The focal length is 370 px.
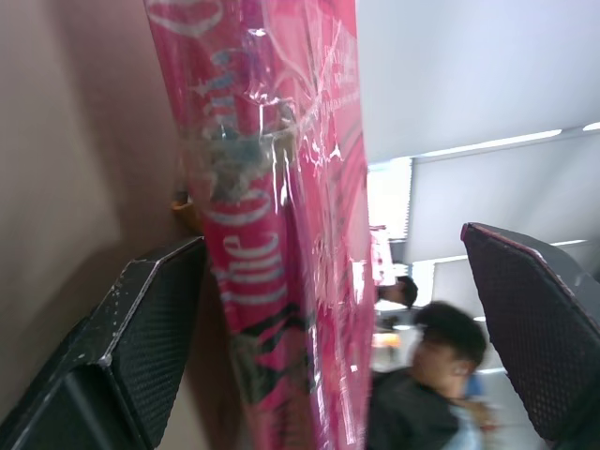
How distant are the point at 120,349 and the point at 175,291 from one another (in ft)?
0.070

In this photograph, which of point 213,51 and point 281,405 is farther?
point 281,405

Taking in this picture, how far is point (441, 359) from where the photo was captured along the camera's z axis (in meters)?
0.906

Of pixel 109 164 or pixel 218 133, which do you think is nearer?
pixel 218 133

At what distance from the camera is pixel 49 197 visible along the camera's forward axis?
7.2cm

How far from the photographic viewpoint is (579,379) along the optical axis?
0.198 ft

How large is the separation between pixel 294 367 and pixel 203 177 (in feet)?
0.155

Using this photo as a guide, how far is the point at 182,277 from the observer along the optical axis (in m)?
0.083

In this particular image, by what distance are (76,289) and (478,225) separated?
9.9 centimetres

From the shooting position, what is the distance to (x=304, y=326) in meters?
0.082

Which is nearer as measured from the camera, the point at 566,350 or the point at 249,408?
the point at 566,350

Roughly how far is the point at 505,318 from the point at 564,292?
0.068 feet

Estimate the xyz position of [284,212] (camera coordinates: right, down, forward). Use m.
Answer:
(-0.003, -0.003, 0.071)

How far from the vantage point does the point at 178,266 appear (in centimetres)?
8.1

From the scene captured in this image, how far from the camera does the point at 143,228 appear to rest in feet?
0.315

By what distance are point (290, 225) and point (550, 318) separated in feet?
0.166

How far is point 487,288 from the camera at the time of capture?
0.091 m

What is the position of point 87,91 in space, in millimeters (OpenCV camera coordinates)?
(-48, -31, 83)

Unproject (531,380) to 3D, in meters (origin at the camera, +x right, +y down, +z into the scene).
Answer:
(0.046, 0.031, 0.073)

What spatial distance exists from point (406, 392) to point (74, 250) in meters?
0.975

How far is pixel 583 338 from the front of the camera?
5.9 cm
